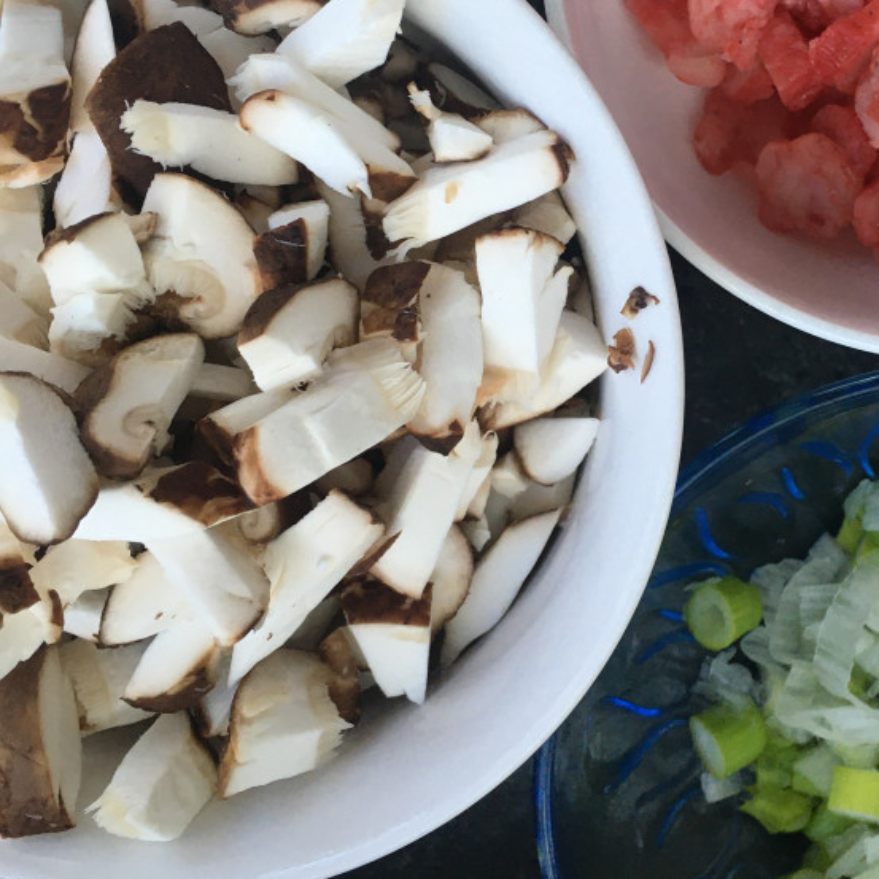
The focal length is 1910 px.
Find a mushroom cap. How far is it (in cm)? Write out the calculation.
Position in the image: (153, 83)
Edge pixels: (110, 162), (189, 30)
Size in pixels = sqrt((189 - 110)^2 + (162 - 30)^2) = 154 px
Real size ≈ 2.3 cm
Distance = focal length * real size / size in pixels = 1910 * 2.3 / 154 = 28.5 cm
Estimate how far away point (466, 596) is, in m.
0.311
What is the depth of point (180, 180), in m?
0.282
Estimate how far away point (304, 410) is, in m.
0.275
